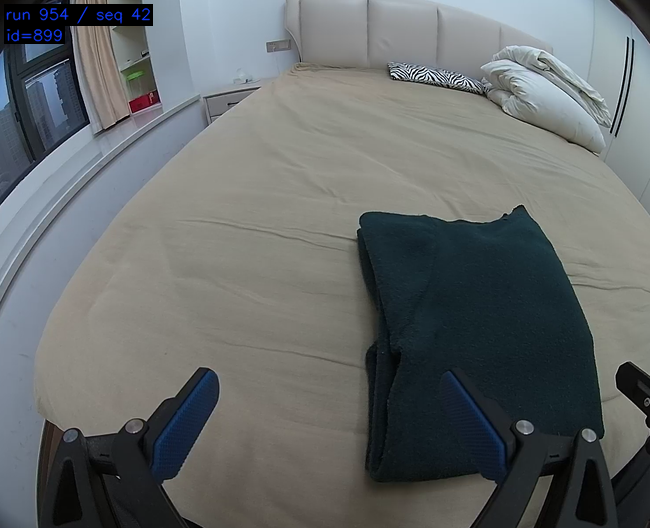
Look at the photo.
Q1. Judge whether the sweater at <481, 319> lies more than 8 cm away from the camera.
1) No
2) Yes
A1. 2

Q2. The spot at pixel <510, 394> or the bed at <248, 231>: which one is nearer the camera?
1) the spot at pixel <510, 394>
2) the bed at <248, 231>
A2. 1

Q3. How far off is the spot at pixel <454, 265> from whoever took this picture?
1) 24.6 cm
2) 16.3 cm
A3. 1

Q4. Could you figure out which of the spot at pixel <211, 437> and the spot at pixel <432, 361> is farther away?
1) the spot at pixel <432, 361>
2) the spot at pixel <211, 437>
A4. 1

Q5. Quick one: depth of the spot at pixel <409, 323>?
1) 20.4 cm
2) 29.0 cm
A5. 1

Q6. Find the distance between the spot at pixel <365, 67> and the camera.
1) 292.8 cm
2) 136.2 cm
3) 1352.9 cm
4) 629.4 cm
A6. 2

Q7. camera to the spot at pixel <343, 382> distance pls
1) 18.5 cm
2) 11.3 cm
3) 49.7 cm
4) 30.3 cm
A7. 1

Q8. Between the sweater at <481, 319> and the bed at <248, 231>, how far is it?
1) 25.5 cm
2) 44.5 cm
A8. 1

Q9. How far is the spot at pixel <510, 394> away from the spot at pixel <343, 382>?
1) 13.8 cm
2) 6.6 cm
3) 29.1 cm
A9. 1

